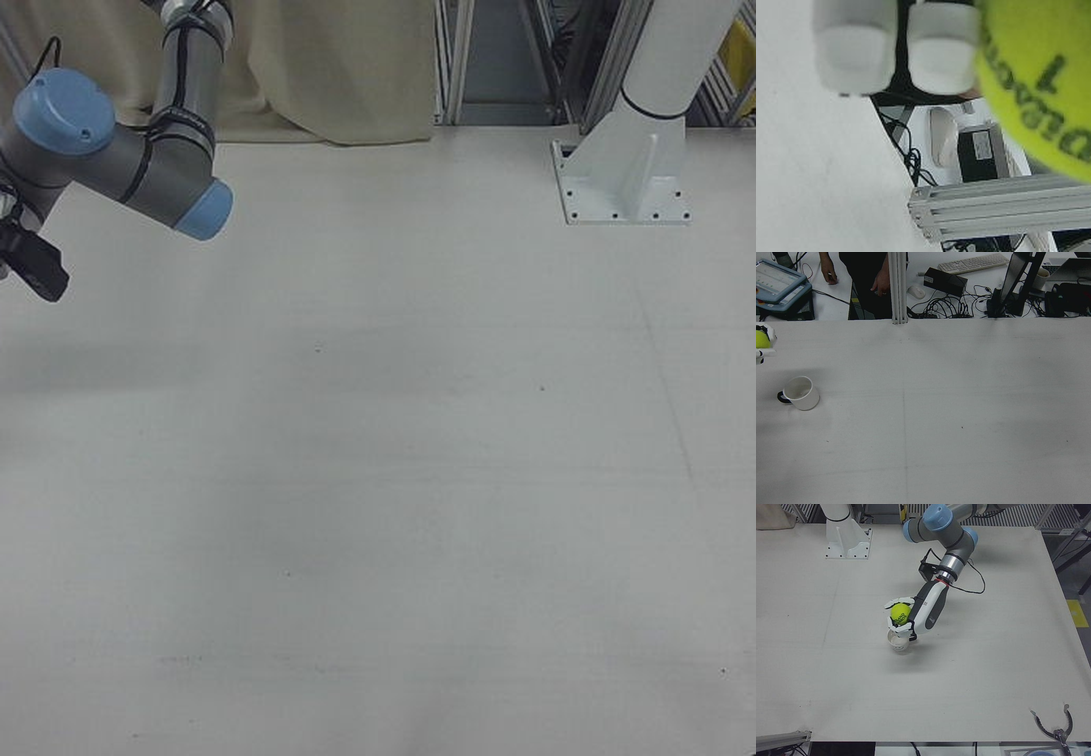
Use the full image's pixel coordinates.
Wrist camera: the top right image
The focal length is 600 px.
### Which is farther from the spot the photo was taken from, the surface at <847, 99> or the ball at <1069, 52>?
the surface at <847, 99>

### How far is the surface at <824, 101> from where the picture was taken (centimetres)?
roughly 59.1 centimetres

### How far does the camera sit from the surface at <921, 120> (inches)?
roughly 40.8 inches

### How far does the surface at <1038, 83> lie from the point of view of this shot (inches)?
roughly 4.2 inches

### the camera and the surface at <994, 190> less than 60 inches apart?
yes

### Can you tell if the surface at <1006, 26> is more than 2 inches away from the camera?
yes

